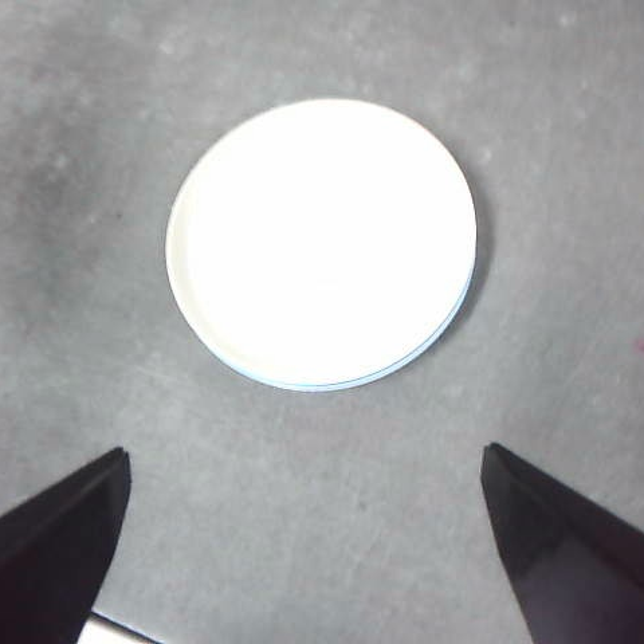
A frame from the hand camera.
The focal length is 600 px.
Q: Relative to my gripper, is the white plate at (324,228) on the left or the right?
A: Right, that's it.
Q: How far in front of the end effector tip, along its axis, is the white plate at (324,228)? (in inches)
A: The white plate at (324,228) is 12.7 inches ahead.
